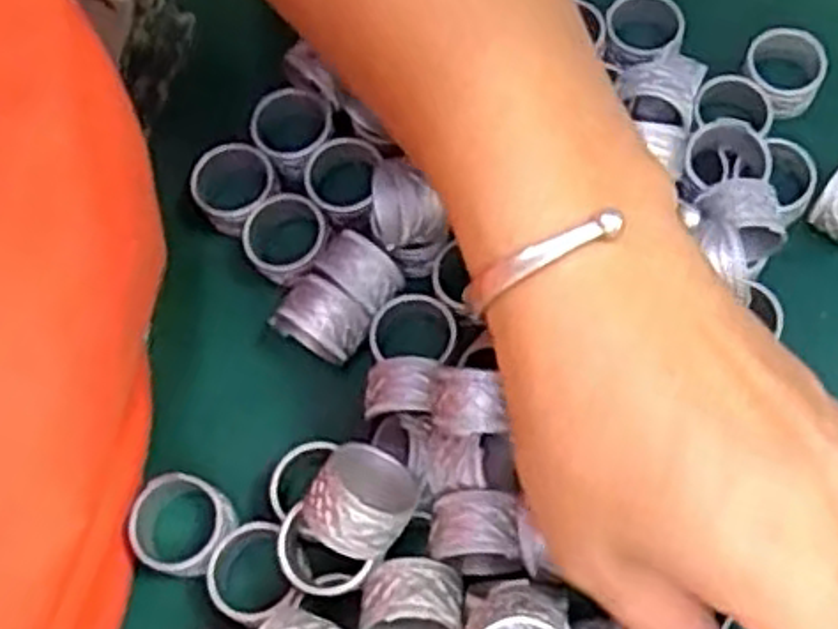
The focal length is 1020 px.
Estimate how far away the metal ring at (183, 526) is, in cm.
29.9
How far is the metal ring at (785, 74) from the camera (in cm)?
35.7
